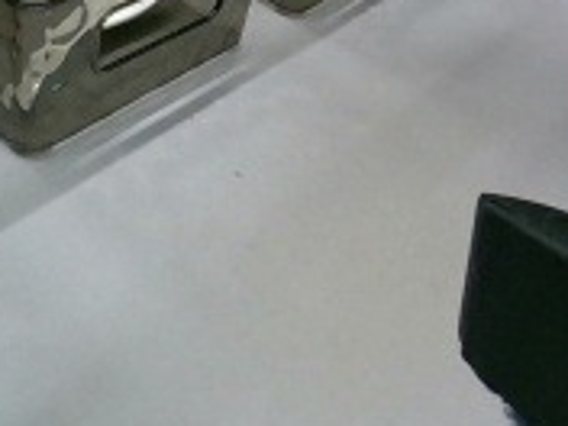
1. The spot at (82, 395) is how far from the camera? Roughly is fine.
0.23 m
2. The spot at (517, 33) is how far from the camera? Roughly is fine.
0.46 m
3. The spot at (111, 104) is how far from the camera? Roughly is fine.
0.31 m
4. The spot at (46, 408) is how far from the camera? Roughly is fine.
0.22 m
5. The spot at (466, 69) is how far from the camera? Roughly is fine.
0.42 m
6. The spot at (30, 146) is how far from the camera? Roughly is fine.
0.28 m
